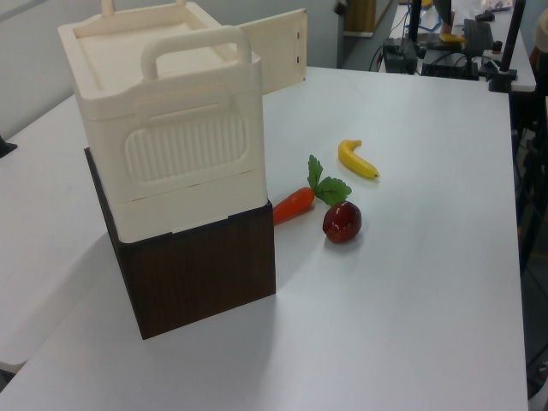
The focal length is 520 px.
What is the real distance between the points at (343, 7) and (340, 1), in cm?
1.6
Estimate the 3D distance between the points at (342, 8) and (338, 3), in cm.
1.2
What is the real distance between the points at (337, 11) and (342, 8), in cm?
1.3
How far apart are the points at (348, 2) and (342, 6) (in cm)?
1.3
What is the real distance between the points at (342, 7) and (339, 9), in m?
0.009
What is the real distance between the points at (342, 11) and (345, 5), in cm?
1.3
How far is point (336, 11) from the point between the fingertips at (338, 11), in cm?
0.7
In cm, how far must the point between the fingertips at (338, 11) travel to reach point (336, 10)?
0.8
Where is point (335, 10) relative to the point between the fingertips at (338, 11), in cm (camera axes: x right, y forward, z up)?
-0.8, -0.5, 0.0
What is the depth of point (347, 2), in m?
1.04
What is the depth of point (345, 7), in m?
1.05
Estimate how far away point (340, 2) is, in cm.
104.3
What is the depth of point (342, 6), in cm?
104.5
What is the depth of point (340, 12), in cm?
105.6
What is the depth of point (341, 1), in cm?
104.2
